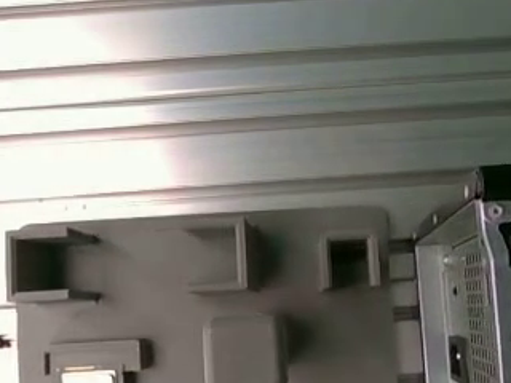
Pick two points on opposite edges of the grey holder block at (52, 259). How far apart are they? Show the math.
Physical size ≈ 4.0 cm
Endpoints: (52, 227), (52, 302)
Size in pixels = 302 − 227 = 75 px
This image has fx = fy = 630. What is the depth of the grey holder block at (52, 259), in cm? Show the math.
Depth = focal length × physical size ÷ size in pixels = 630 × 4.0 ÷ 75 = 33.6 cm
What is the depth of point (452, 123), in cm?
38.2
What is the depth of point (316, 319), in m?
0.368
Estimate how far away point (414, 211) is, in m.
0.379
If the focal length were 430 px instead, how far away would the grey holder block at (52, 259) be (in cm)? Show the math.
Depth = focal length × physical size ÷ size in pixels = 430 × 4.0 ÷ 75 = 22.9 cm
